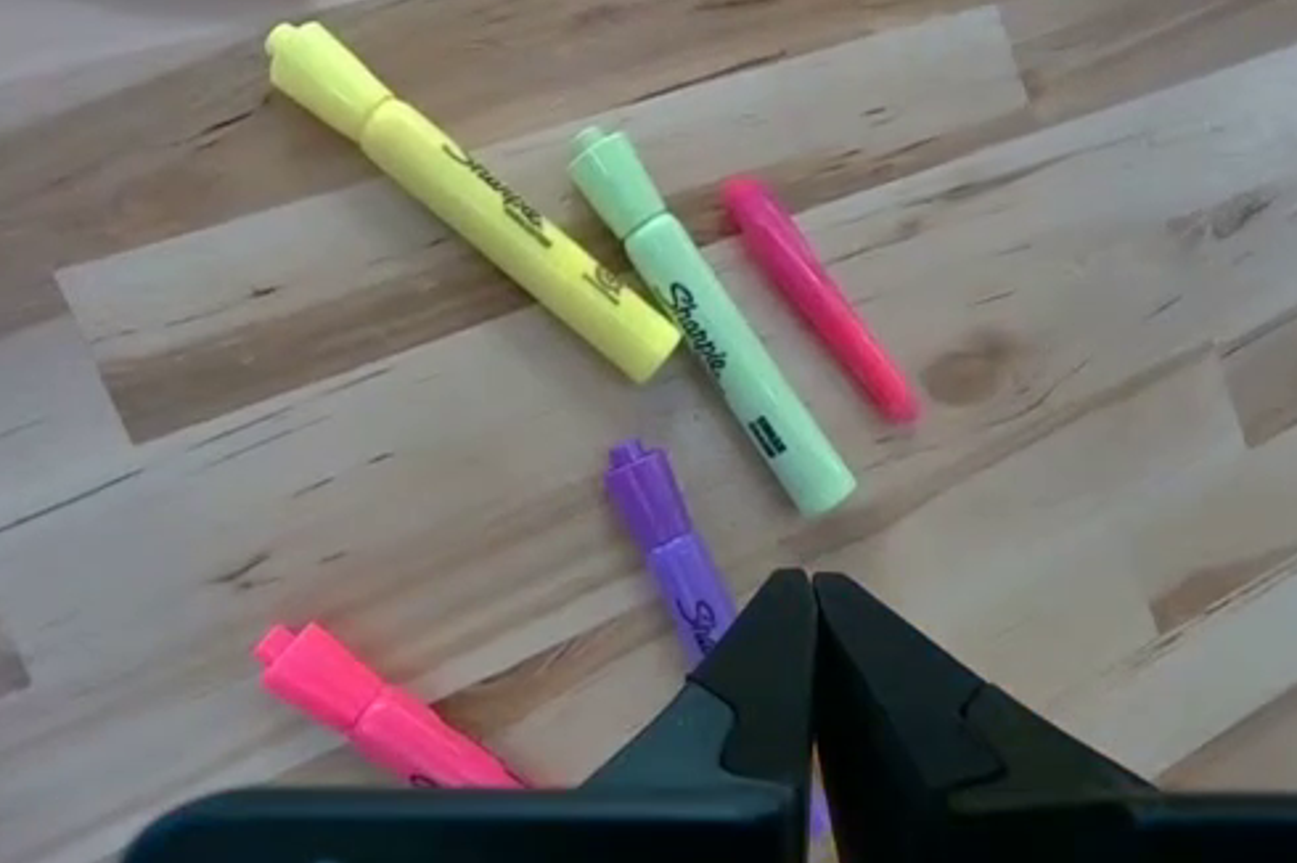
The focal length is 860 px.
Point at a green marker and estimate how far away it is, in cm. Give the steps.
Location: (610, 173)
Edges: (583, 134), (832, 506)
Apparent size = √((832 − 583)² + (506 − 134)²) = 448 px
Real size ≈ 12.0 cm
Distance = focal length × real size ÷ apparent size = 860 × 12.0 ÷ 448 = 23.0 cm
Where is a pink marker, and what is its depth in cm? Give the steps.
Location: (316, 676)
Edges: (363, 750), (404, 695)
Apparent size = √((404 − 363)² + (750 − 695)²) = 69 px
Real size ≈ 1.6 cm
Distance = focal length × real size ÷ apparent size = 860 × 1.6 ÷ 69 = 19.9 cm
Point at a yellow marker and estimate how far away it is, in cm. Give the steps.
Location: (321, 75)
Edges: (271, 32), (661, 363)
Apparent size = √((661 − 271)² + (363 − 32)²) = 512 px
Real size ≈ 12.0 cm
Distance = focal length × real size ÷ apparent size = 860 × 12.0 ÷ 512 = 20.2 cm
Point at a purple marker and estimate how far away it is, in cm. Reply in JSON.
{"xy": [644, 491], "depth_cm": 22.9}
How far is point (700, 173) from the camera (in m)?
0.245
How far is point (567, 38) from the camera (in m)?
0.232
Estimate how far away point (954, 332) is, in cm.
27.1
